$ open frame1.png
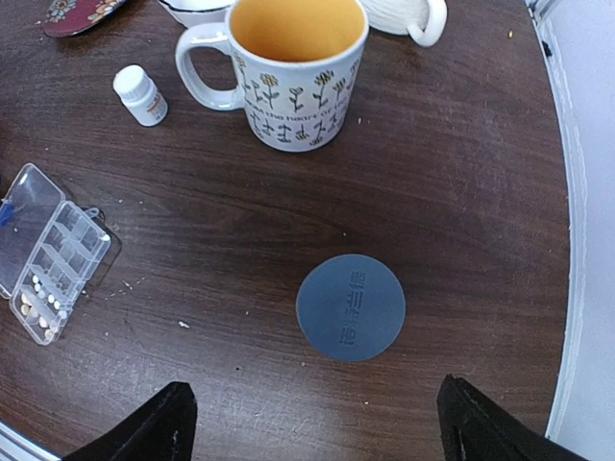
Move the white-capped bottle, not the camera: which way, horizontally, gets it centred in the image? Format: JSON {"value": "right"}
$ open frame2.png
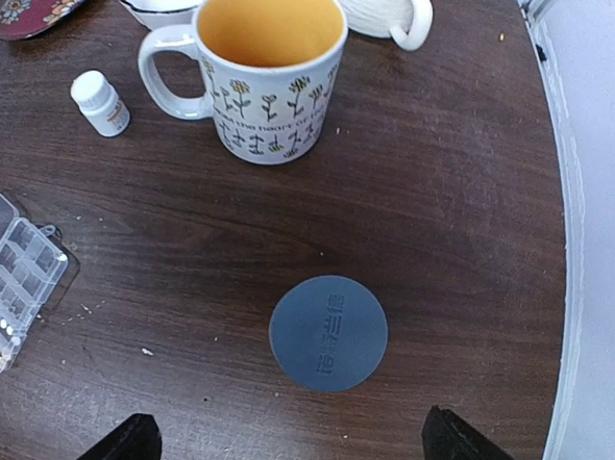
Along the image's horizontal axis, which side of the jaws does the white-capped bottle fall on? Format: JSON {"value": "left"}
